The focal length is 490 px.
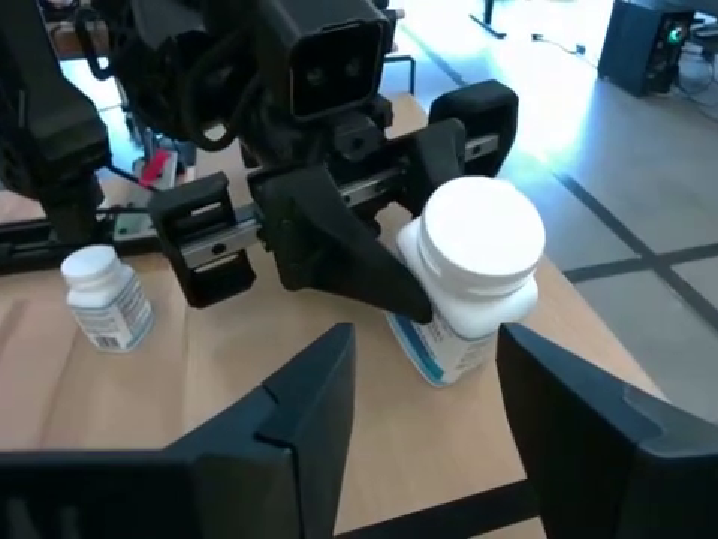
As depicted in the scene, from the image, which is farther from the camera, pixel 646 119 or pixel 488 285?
pixel 646 119

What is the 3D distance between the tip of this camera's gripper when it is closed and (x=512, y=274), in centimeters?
5.0

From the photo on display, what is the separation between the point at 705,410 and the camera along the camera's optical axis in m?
1.250

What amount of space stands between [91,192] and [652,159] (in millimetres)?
2569

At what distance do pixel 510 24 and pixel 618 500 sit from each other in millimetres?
4840

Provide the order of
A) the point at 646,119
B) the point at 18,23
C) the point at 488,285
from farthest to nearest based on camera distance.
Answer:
the point at 646,119 → the point at 18,23 → the point at 488,285

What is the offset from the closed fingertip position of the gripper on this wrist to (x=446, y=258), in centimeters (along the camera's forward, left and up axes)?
(3.9, -0.9, 2.2)

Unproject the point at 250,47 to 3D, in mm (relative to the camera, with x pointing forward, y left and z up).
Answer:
(238, 52, 107)

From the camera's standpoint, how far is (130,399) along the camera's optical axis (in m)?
0.389

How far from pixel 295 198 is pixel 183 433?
0.247m

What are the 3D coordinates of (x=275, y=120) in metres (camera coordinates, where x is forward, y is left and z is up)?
(0.230, 0.038, 0.070)

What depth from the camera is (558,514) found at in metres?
0.076

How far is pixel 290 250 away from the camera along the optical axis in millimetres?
208

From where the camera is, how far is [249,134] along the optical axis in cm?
26.1

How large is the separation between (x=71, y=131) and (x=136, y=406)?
24.8 cm

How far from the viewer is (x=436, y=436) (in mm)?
225

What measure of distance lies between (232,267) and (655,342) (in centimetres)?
156.5

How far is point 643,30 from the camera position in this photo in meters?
2.840

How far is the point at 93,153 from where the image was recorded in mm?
465

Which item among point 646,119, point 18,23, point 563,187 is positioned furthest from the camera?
point 646,119

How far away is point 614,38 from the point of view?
120.69 inches

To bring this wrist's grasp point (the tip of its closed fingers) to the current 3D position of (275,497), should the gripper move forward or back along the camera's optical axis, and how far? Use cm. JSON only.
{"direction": "back", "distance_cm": 5.4}

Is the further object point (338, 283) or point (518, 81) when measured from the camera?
point (518, 81)

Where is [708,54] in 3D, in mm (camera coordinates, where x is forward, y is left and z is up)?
(3196, -2424, 1492)

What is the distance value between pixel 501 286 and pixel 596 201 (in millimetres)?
2183

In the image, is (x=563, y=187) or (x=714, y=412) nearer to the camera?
(x=714, y=412)

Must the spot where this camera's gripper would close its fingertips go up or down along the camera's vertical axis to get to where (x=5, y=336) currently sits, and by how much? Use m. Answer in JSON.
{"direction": "down", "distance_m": 0.041}
